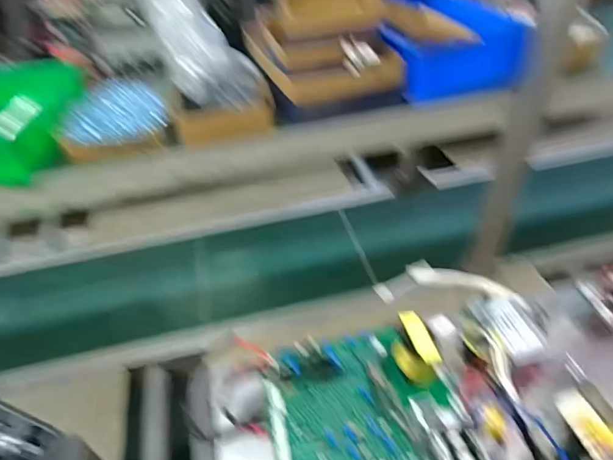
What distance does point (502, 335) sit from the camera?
16.06 inches

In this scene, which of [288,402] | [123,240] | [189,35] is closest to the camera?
[288,402]

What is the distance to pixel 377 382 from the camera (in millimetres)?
411

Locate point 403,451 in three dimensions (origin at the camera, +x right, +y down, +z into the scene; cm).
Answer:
(8.1, 18.6, 36.7)

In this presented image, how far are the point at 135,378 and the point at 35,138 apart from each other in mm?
472

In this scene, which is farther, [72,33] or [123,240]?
[123,240]

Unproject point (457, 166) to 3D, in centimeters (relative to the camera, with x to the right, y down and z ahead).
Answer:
(43.7, -18.4, 127.4)

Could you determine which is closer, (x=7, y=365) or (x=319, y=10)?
(x=319, y=10)

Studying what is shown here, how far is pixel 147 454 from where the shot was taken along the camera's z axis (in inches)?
28.34

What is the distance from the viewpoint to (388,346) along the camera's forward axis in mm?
431

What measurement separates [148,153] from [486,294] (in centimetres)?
46.7

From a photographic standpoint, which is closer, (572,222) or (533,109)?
(533,109)

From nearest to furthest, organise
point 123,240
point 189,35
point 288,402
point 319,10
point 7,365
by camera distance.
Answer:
1. point 288,402
2. point 189,35
3. point 319,10
4. point 7,365
5. point 123,240

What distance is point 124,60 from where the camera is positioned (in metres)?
1.069

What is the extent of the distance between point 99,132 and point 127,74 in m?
0.585

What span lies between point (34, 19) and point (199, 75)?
623 millimetres

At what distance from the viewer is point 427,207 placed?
47.20 inches

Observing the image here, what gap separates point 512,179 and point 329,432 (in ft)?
1.847

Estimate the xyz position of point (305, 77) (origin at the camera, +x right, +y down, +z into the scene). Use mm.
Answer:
(-2, -214, 610)

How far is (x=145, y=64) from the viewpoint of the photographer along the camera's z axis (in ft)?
3.628

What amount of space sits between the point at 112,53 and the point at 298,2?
0.604 m

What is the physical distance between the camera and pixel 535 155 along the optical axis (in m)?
0.707

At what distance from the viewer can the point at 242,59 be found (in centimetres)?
71.2
